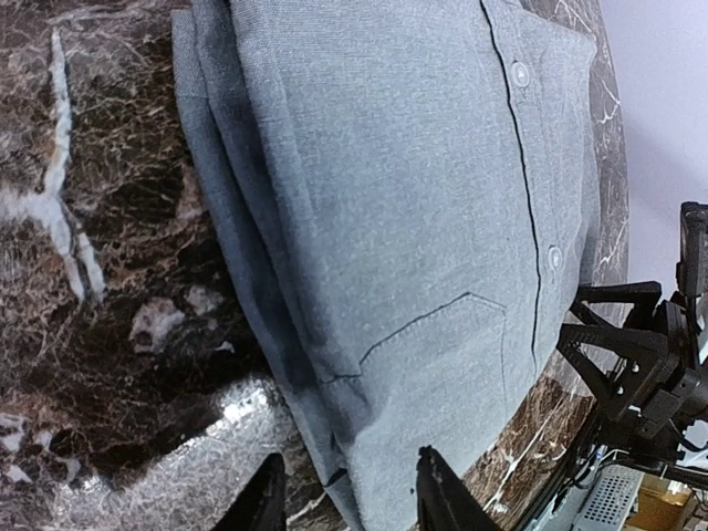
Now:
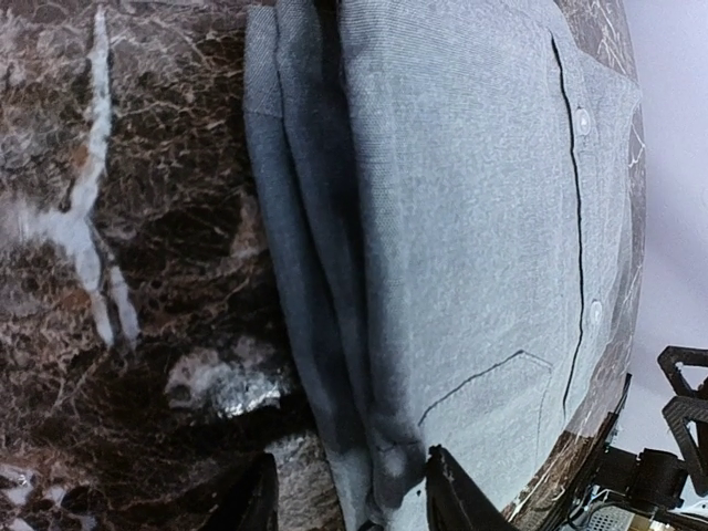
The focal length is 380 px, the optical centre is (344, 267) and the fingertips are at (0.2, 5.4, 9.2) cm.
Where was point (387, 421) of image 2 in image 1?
[321, 352]
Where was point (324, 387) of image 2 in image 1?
[269, 328]
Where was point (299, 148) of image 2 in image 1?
[222, 121]
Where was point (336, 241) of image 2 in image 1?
[261, 195]
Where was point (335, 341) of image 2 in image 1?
[273, 284]
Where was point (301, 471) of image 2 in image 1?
[263, 415]
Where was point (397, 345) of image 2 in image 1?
[314, 276]
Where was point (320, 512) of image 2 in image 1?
[289, 458]
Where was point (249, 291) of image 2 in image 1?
[195, 247]
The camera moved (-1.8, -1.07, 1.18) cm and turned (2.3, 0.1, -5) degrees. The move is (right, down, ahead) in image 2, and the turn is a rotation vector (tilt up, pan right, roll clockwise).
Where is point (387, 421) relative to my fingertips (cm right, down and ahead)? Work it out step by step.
In image 1: (321, 352)
Lens distortion: small
Corrected for the turn = (321, 352) rotated by (-2.3, -0.1, 5) degrees = (312, 366)
Parallax in x = 312 − 387 = -75 px
Pixels from centre = 312 − 344 = -32 px
Depth = (focal length × move right − pixels from centre × move ahead) / parallax = (380 × (-1.8) − (-32) × 1.18) / (-75) = (-684 − (-37.76)) / (-75) = -646.24 / (-75) = 8.6 cm
Right of the camera ≈ 1.0 cm
Down from the camera ≈ 3.7 cm
Offset = (right, down, depth) − fingertips = (1.0, 3.7, 8.6) − (0.2, 5.4, 9.2) = (0.8, -1.7, -0.6) cm
Between the fingers? maybe
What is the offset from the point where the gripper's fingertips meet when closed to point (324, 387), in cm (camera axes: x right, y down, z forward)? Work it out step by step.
In image 1: (269, 328)
Lens distortion: small
Corrected for the turn = (269, 328) rotated by (-2.3, -0.1, 5) degrees = (262, 337)
Parallax in x = 262 − 324 = -62 px
Pixels from centre = 262 − 344 = -82 px
Depth = (focal length × move right − pixels from centre × move ahead) / parallax = (380 × (-1.8) − (-82) × 1.18) / (-62) = (-684 − (-96.76)) / (-62) = -587.24 / (-62) = 9.5 cm
Right of the camera = (x − centre x) × depth / focal length = (324 − 344) × 9.5 / 380 = -0.5 cm
Down from the camera = (y − centre y) × depth / focal length = (387 − 267) × 9.5 / 380 = 3.0 cm
Offset = (right, down, depth) − fingertips = (-0.5, 3.0, 9.5) − (0.2, 5.4, 9.2) = (-0.7, -2.4, 0.3) cm
Between the fingers? no
